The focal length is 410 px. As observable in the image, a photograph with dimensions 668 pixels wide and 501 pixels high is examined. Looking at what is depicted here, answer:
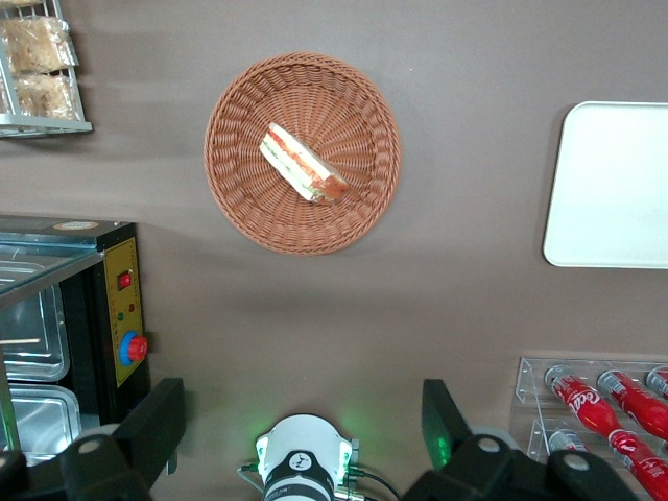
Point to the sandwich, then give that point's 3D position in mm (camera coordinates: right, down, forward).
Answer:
(304,163), at (-45, -127, 557)

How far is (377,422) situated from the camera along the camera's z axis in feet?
2.584

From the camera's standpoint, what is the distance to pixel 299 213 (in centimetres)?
66.5

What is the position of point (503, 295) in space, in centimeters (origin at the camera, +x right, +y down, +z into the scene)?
(29.4, 7.1, 71.3)

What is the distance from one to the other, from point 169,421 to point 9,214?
759 mm

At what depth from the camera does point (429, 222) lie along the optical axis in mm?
680

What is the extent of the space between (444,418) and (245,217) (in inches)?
22.24

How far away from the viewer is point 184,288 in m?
0.720

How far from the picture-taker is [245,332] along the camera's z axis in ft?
2.430

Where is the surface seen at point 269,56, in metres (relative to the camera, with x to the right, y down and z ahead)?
(-0.102, -0.304, 0.615)

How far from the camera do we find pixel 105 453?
103 mm

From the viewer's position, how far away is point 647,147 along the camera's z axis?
25.12 inches

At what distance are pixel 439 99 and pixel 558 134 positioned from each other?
19.8 centimetres

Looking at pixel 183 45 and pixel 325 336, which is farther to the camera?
pixel 325 336

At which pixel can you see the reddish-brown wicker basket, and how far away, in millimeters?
(241, 209), 646 millimeters

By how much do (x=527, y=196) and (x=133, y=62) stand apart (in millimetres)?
662

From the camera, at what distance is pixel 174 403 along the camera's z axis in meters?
0.142

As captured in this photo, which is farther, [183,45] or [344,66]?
[183,45]

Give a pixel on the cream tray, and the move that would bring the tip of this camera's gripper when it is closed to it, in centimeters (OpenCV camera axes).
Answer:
(616, 188), offset (46.8, -16.3, 49.2)

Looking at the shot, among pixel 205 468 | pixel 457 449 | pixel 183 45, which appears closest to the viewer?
pixel 457 449
